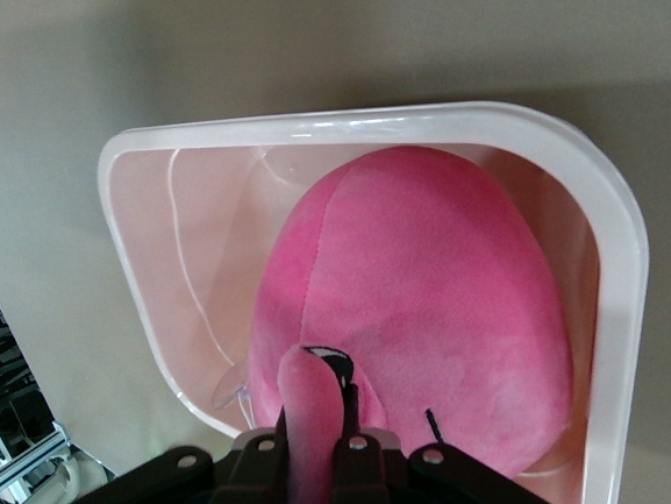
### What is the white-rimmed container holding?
a pink plush toy

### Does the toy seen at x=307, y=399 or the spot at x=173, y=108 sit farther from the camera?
the spot at x=173, y=108

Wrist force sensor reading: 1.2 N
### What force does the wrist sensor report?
1.2 N

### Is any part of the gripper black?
yes

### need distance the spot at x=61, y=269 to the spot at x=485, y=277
32.2 in

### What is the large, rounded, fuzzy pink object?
a plush toy

